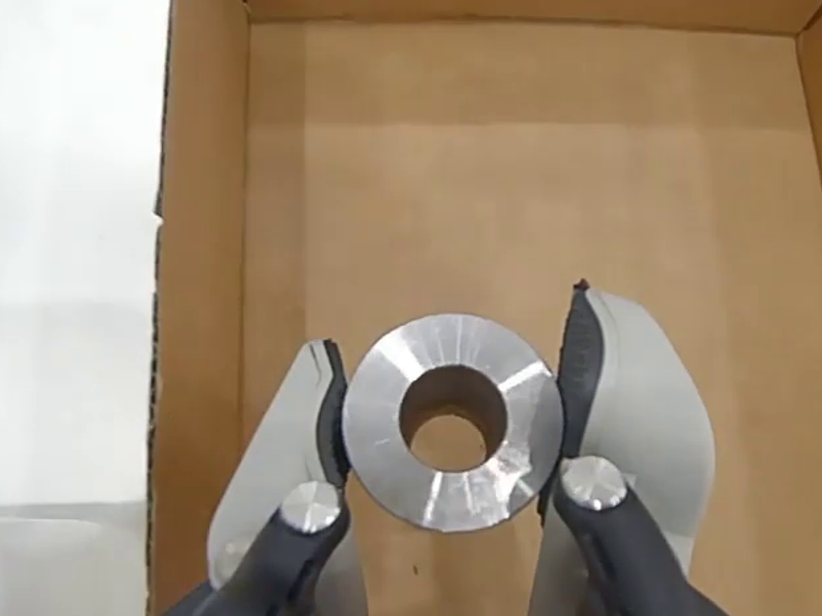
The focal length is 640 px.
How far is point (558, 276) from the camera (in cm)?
20.4
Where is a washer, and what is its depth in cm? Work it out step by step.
Location: (469, 367)
Edges: (452, 314), (452, 531)
Size in the image = 531 − 314 = 217 px
Real size ≈ 3.8 cm
Depth = focal length × real size / size in the image = 640 × 3.8 / 217 = 11.2 cm
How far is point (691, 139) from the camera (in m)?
0.22
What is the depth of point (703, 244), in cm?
21.2
